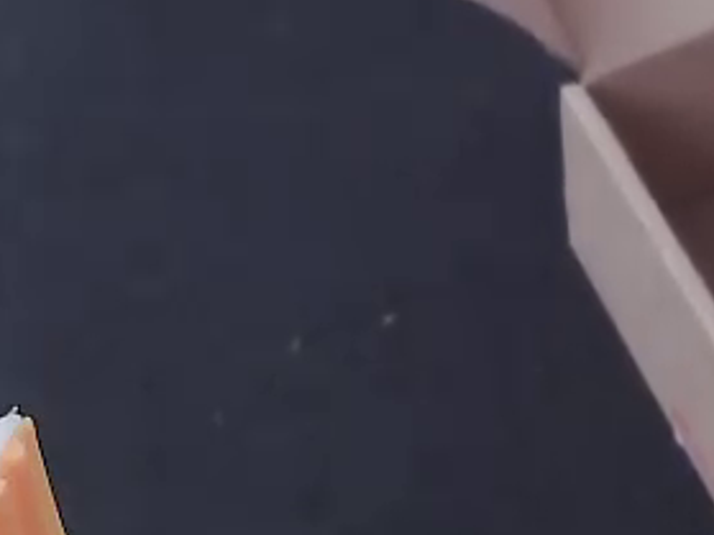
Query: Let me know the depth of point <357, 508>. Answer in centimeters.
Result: 43.4
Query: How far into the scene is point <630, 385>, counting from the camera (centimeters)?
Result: 44.1
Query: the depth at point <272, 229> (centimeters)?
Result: 49.0
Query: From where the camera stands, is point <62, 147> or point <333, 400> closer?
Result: point <333, 400>
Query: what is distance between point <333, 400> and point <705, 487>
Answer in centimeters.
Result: 12.1
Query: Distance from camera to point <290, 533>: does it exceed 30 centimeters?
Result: Yes.
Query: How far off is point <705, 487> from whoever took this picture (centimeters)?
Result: 42.0
